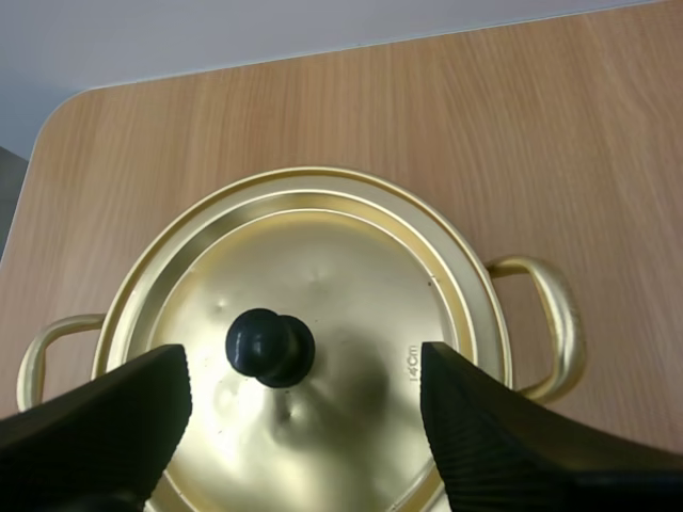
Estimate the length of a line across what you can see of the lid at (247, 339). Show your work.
True size ≈ 16.6 cm
Opposite edges: (100, 339), (506, 339)
Apparent size = 506 - 100 = 406 px
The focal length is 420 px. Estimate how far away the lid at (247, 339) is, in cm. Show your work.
Distance = focal length × true size / apparent size = 420 × 16.6 / 406 = 17.2 cm
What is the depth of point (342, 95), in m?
0.29
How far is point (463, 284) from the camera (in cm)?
15.6
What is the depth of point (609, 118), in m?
0.24
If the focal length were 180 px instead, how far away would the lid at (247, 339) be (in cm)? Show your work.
Distance = focal length × true size / apparent size = 180 × 16.6 / 406 = 7.4 cm
